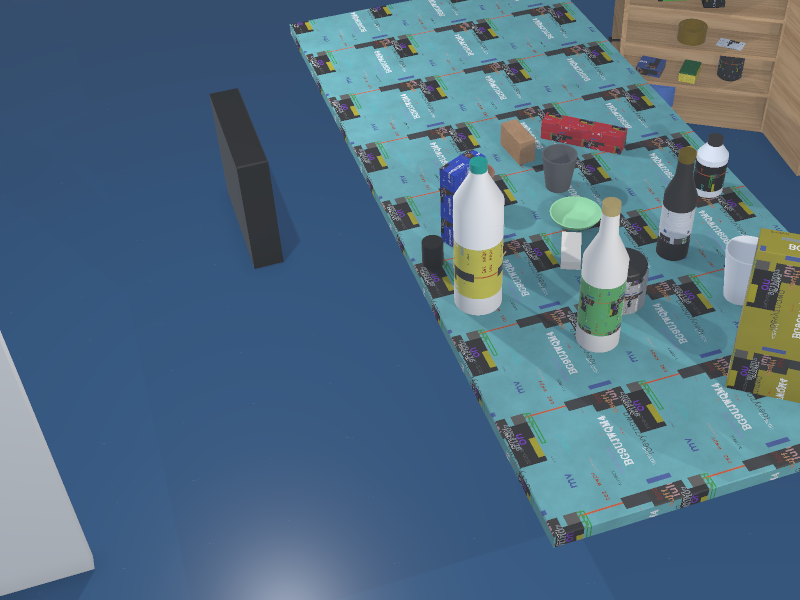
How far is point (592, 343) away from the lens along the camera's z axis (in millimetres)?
1901

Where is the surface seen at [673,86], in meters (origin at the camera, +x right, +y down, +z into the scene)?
(0.932, -0.727, 3.731)

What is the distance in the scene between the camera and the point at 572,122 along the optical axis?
2.356 metres

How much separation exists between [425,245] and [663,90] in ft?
6.696

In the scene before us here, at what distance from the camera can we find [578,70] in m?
2.591

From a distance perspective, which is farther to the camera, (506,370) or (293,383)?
(293,383)

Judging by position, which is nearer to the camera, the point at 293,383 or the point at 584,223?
the point at 584,223

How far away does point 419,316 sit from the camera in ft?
10.360

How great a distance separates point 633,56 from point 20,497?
8.451 ft

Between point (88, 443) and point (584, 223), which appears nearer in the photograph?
point (584, 223)

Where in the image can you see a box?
(518, 142)

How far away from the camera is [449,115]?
247.6 cm

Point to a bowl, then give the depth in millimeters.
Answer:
(575, 213), 2192 millimeters

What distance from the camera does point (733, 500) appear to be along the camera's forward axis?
8.661 ft

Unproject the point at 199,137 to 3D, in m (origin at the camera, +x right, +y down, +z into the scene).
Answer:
(-0.710, -0.576, 3.879)

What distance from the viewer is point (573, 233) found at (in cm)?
212.3

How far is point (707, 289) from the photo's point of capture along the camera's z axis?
201.8 cm

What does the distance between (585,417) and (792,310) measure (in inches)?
14.47

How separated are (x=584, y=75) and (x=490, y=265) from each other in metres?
0.850
